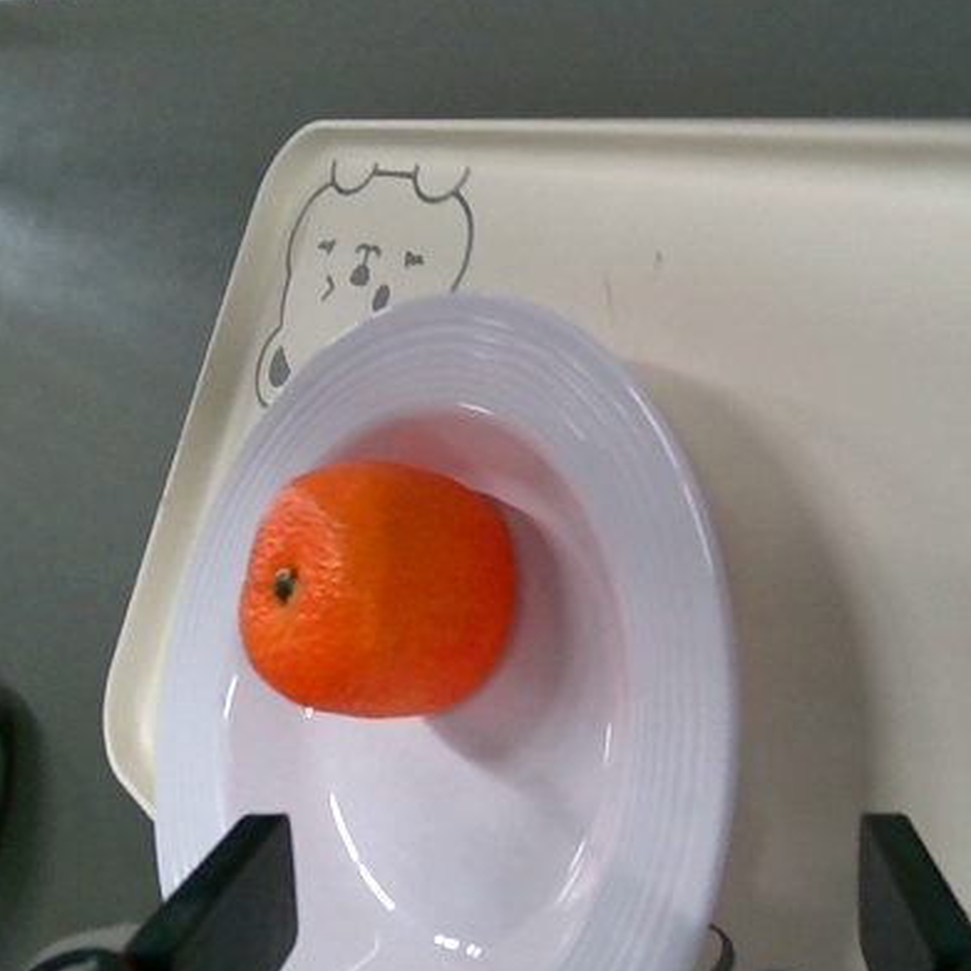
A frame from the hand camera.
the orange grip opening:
2.7 inches.
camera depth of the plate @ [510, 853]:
10.1 inches.
